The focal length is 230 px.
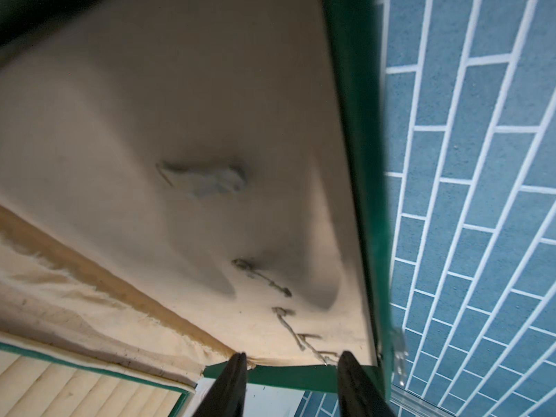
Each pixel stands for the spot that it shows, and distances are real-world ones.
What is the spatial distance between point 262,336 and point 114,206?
0.361 feet

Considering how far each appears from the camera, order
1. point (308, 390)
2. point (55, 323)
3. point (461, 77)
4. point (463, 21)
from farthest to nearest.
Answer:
point (461, 77)
point (463, 21)
point (308, 390)
point (55, 323)

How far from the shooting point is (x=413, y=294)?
0.432 meters

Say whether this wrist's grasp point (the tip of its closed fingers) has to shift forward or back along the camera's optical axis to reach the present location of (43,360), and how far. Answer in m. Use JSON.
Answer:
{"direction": "forward", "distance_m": 0.036}

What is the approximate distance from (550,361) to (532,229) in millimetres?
264

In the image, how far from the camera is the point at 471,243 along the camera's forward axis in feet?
1.026

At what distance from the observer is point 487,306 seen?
352mm

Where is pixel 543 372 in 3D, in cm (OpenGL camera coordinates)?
(45.5, -26.1, -35.5)

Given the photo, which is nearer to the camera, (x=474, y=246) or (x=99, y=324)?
(x=99, y=324)

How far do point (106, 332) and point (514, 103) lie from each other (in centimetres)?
37.1

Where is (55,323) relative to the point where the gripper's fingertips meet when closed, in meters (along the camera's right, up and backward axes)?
(-0.125, -0.001, -0.038)

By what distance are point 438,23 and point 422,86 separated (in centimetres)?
4.9

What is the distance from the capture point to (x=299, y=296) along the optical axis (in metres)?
0.095

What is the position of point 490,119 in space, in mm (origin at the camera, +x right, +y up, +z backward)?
(217, 85, -232)

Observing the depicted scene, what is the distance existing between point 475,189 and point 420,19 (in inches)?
7.33

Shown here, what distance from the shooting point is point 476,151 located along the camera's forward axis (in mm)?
253

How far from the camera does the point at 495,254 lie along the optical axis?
0.983 ft

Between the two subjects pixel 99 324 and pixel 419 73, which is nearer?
pixel 99 324

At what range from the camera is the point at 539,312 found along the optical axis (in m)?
0.307

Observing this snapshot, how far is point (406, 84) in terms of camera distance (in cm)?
25.8

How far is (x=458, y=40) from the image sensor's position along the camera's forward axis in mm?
216

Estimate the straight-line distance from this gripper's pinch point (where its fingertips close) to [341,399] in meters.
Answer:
0.023

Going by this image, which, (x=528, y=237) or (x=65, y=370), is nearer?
(x=65, y=370)

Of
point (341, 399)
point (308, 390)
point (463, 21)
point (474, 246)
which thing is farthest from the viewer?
point (474, 246)

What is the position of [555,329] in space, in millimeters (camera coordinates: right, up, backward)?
(406, -165, -307)

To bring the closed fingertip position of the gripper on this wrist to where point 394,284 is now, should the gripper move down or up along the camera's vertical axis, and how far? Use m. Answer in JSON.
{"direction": "down", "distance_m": 0.087}

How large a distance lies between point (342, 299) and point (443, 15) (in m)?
0.264
